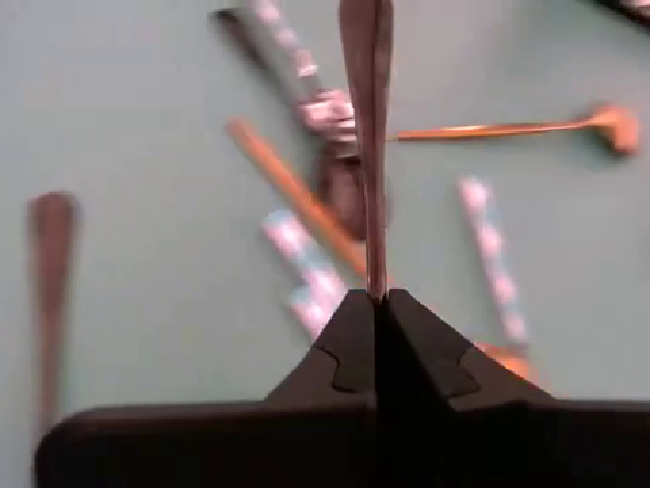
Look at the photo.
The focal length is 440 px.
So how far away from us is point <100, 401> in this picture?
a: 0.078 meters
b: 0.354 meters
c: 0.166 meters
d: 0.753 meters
c

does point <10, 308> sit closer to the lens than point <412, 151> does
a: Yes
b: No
a

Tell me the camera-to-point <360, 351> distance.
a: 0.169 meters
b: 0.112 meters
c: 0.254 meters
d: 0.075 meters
d

